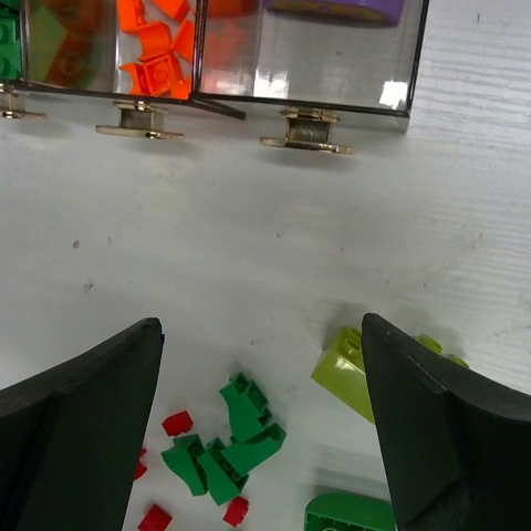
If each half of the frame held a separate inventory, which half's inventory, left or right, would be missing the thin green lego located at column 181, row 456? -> right
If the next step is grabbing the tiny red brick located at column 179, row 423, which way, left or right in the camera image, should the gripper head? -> left
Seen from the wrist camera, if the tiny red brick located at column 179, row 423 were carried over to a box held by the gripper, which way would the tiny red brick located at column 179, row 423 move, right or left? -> right
